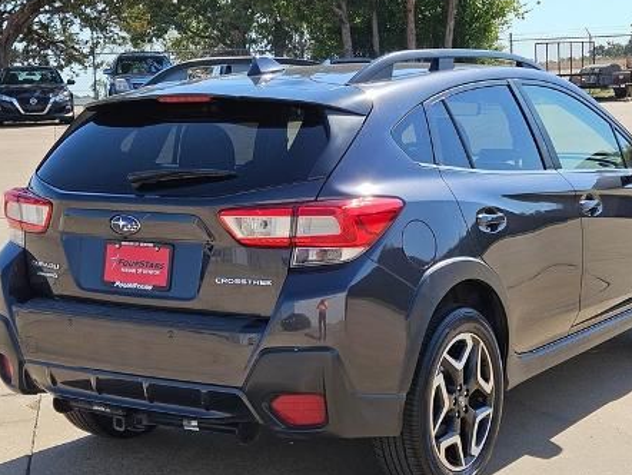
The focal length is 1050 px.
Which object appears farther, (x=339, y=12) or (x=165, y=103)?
(x=339, y=12)

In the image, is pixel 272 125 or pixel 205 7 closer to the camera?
pixel 272 125

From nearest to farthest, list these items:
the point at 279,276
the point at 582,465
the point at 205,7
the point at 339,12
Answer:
the point at 279,276 < the point at 582,465 < the point at 339,12 < the point at 205,7

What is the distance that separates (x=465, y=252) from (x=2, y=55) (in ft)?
123

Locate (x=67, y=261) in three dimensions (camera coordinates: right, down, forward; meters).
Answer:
(-0.94, 0.09, 3.99)

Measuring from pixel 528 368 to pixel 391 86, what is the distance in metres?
1.38

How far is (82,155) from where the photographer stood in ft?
13.8

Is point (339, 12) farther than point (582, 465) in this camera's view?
Yes

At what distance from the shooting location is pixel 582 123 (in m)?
5.41

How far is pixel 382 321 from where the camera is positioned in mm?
3617

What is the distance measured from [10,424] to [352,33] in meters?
37.6

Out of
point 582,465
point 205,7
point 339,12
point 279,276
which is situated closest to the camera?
point 279,276

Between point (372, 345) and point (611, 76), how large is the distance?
1341 inches

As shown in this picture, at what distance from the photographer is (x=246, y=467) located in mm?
4487

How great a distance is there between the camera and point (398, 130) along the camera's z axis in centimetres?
400

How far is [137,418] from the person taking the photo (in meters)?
3.88

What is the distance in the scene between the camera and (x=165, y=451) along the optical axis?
15.6 ft

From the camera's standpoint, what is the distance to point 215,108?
13.0 ft

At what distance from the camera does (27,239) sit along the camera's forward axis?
4189 millimetres

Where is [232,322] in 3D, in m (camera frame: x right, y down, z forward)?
(-0.29, 0.29, 3.61)

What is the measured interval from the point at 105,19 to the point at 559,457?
37.0 m

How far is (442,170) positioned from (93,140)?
4.60 ft

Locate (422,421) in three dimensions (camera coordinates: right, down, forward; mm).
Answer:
(393, 677, 3826)
